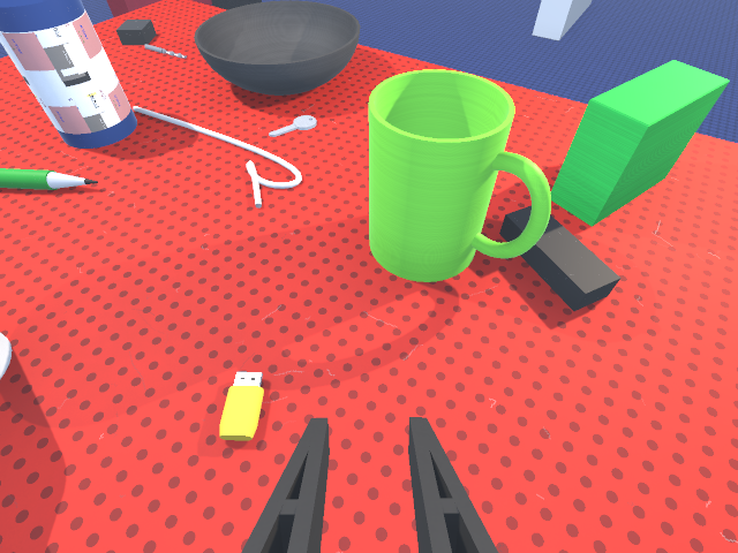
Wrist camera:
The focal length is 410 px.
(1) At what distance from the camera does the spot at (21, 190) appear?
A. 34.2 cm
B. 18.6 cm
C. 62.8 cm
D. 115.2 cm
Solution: A.
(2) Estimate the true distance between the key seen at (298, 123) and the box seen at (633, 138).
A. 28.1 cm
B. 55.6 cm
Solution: A.
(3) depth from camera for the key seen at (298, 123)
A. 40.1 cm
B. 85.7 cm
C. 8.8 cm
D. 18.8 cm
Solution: A.
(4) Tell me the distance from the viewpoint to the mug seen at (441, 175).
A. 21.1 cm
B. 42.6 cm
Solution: A.
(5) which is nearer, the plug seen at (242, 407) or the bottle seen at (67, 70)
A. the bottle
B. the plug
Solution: B.
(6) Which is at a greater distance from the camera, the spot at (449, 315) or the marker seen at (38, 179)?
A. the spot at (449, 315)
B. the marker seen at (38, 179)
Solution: B.
